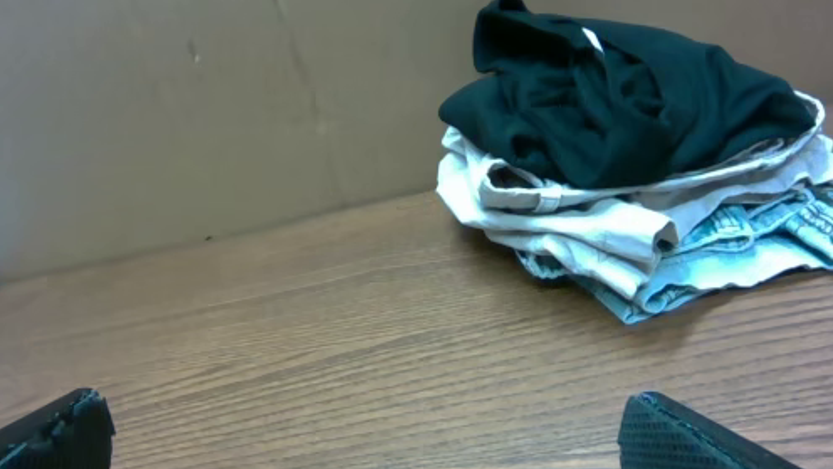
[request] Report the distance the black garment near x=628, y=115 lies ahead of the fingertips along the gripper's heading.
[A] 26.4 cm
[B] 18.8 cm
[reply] A
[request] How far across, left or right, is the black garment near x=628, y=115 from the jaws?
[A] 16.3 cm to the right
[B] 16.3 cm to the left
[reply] A
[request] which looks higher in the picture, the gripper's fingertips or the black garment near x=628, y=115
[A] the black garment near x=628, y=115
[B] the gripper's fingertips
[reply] A
